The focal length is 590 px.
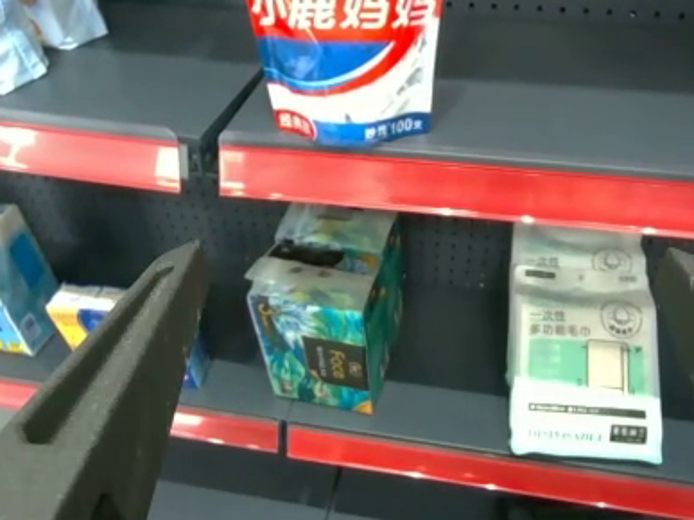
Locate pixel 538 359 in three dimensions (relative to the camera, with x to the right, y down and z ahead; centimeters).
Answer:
(23.0, 11.9, 67.7)

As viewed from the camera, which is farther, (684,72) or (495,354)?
(495,354)

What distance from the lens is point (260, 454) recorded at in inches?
41.58

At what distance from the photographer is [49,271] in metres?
0.825

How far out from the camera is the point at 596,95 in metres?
0.503

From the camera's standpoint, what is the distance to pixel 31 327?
79.9 centimetres

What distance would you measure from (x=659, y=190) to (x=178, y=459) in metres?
0.935

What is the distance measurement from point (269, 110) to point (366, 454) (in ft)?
1.351

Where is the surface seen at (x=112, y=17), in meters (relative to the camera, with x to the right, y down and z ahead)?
(-0.257, -0.268, 0.685)

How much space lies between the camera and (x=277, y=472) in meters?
1.031

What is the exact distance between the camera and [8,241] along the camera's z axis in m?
0.760

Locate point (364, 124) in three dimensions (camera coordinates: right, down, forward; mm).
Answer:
(15, -100, 444)

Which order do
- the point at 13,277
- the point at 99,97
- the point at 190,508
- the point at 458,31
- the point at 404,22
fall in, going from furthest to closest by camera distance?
1. the point at 190,508
2. the point at 13,277
3. the point at 458,31
4. the point at 99,97
5. the point at 404,22

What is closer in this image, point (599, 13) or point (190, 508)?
point (599, 13)

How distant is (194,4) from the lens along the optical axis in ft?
2.334

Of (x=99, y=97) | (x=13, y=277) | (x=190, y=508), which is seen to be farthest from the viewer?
(x=190, y=508)

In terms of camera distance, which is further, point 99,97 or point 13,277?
point 13,277

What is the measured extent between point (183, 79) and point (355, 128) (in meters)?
0.194

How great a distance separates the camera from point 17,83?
549 millimetres

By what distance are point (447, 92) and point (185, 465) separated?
2.710ft

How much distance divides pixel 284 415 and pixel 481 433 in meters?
0.241

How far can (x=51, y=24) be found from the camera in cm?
59.9

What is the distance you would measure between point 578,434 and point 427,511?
417mm
